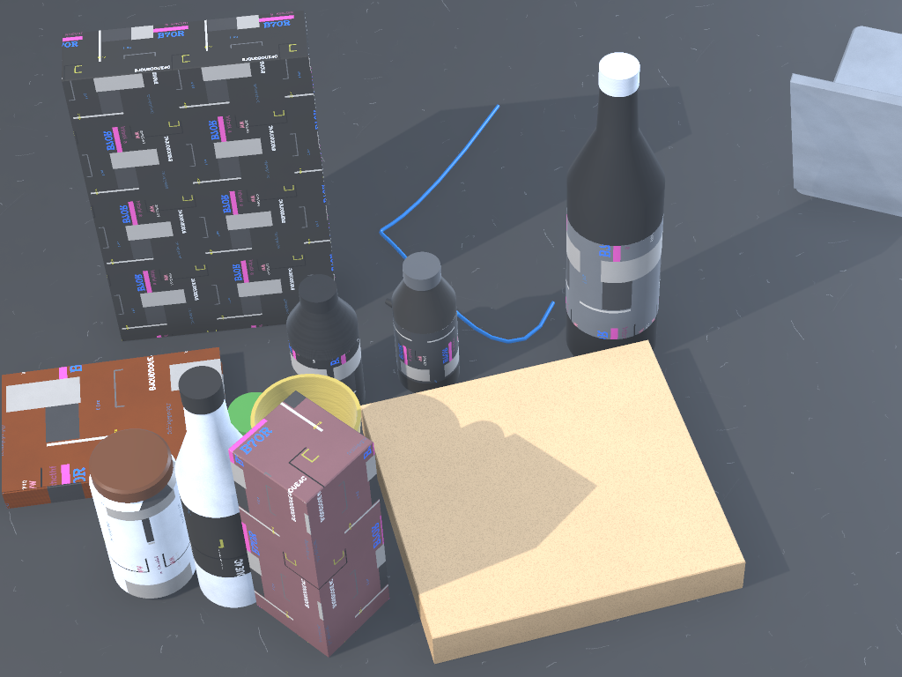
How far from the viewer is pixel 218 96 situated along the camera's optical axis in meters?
1.61

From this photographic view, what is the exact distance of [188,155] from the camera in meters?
1.66

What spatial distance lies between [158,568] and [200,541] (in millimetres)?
51

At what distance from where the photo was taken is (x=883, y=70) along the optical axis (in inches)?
77.85

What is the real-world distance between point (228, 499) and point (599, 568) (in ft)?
0.93

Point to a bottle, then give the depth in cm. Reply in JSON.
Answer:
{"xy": [325, 335], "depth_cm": 166.8}

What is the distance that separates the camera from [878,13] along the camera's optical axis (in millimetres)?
2048

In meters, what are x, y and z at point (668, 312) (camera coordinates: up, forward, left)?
(0.022, 1.807, -0.183)

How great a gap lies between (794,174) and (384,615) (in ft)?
1.81

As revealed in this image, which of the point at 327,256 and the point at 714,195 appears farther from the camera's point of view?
the point at 714,195

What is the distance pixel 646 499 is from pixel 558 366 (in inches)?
5.88

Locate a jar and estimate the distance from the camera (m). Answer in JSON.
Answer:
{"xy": [141, 513], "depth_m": 1.547}

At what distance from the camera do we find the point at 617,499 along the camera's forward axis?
1636 millimetres

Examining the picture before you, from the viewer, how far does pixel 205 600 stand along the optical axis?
1.63 meters

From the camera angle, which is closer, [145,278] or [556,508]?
[556,508]

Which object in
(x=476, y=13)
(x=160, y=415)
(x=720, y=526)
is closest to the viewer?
(x=720, y=526)

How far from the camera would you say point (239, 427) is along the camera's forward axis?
1.68 meters

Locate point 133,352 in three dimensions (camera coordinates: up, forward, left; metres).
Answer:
(-0.011, 1.799, 0.267)

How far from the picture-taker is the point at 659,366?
5.651ft
